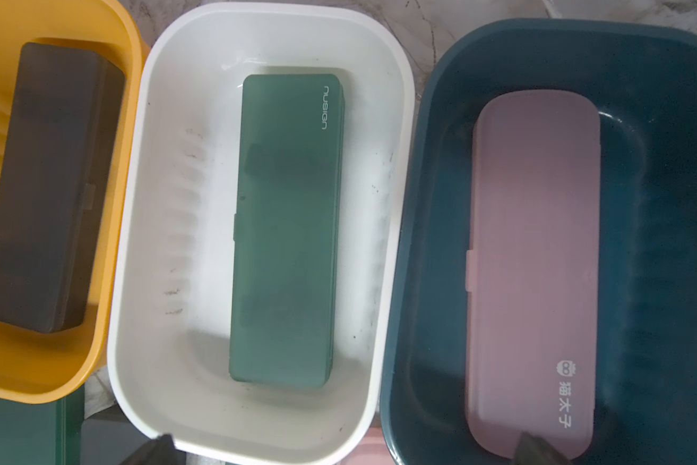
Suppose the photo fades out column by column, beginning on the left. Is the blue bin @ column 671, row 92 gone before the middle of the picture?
no
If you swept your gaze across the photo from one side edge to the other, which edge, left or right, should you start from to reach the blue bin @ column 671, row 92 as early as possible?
right
